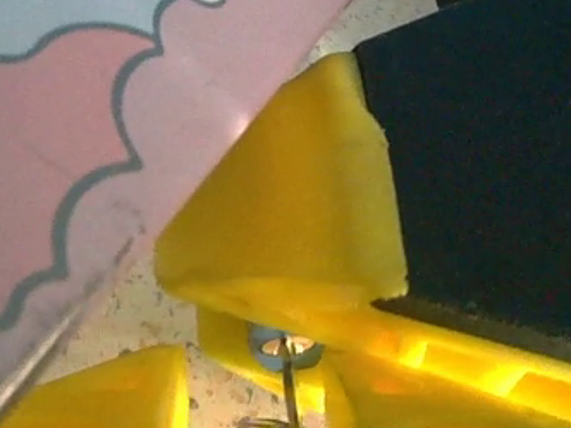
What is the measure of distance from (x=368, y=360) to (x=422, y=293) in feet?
0.040

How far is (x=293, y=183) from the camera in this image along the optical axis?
90mm

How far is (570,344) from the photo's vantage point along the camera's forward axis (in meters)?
0.079

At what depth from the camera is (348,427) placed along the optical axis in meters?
0.080

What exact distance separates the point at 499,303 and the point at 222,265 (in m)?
0.036

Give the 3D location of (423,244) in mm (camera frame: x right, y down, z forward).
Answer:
(17, 4, 84)

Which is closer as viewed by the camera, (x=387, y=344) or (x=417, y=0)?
(x=387, y=344)

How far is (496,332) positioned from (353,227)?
2.0 cm

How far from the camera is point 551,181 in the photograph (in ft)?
0.276

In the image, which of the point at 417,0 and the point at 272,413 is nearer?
the point at 272,413

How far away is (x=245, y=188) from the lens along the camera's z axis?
94mm

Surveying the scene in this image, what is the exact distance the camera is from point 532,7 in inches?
3.66

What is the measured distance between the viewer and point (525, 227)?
0.271ft

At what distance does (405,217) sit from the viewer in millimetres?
85

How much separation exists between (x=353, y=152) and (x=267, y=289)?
0.071ft

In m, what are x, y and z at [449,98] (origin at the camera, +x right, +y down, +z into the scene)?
(0.022, -0.015, 0.089)

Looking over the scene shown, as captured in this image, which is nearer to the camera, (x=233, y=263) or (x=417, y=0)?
(x=233, y=263)

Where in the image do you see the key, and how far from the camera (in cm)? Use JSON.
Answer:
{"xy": [274, 360], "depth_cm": 11.8}
